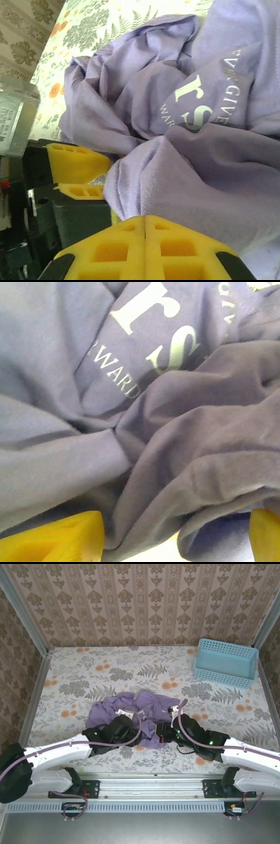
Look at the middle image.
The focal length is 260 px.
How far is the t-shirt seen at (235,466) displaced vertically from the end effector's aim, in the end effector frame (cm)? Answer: up: 3.0 cm
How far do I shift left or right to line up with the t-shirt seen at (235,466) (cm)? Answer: right: 1.6 cm
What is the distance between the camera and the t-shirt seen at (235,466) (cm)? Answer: 7.3 cm
